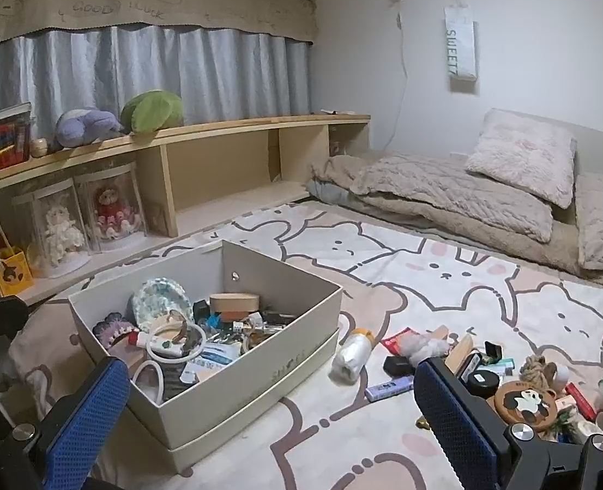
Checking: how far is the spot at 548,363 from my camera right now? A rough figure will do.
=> Around 15 inches.
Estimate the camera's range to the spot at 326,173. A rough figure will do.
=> Around 47 inches.
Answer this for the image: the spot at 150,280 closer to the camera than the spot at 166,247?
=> Yep.
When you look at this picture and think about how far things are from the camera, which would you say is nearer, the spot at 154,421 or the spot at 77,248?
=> The spot at 154,421.
